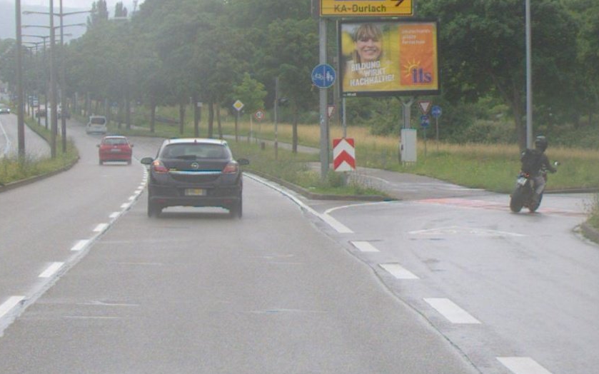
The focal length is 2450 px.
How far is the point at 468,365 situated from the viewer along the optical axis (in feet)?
50.8

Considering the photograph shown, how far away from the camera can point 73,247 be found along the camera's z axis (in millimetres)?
29037

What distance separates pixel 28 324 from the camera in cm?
1790

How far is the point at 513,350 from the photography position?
16664mm

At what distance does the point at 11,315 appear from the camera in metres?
18.7

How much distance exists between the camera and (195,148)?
4247cm
